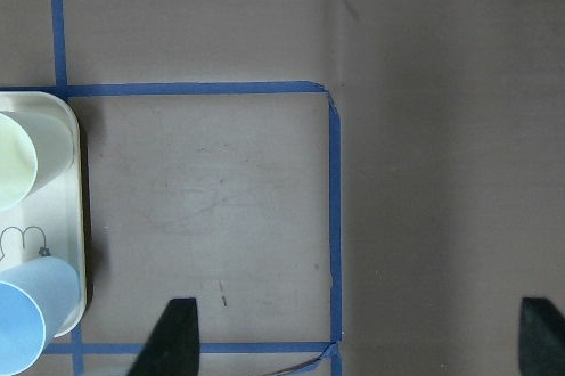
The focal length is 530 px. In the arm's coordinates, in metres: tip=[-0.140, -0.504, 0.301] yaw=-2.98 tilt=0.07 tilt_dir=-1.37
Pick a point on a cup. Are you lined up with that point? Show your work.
Cup: pixel (13, 312)
Where the gripper would land: (341, 166)
Offset right in the picture ≈ -0.290 m
Offset up in the picture ≈ -0.119 m
Picture right, in the arm's axes = (cos(yaw), sin(yaw)) = (cos(-2.98), sin(-2.98)) = (-0.987, -0.161)
Picture up, in the arm's axes = (-sin(yaw), cos(yaw)) = (0.161, -0.987)
Move = offset right * picture right + offset up * picture up = -0.290 * (-0.987, -0.161) + (-0.119) * (0.161, -0.987) = (0.267, 0.164) m
Target = tip + move = (-0.140, -0.504) + (0.267, 0.164) = (0.127, -0.340) m
Distance to move = sqrt(0.267^2 + 0.164^2) = 0.313 m
Lined up (within 0.02 m)? 0.313 >= 0.02, so no
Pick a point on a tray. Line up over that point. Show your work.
Tray: pixel (42, 227)
Where the gripper would land: (341, 166)
Offset right in the picture ≈ -0.274 m
Offset up in the picture ≈ -0.050 m
Picture right, in the arm's axes = (cos(yaw), sin(yaw)) = (cos(-2.98), sin(-2.98)) = (-0.987, -0.161)
Picture up, in the arm's axes = (-sin(yaw), cos(yaw)) = (0.161, -0.987)
Move = offset right * picture right + offset up * picture up = -0.274 * (-0.987, -0.161) + (-0.050) * (0.161, -0.987) = (0.262, 0.093) m
Target = tip + move = (-0.140, -0.504) + (0.262, 0.093) = (0.122, -0.411) m
Distance to move = sqrt(0.262^2 + 0.093^2) = 0.278 m
Lined up before the move (within 0.02 m)? 0.278 >= 0.02, so no
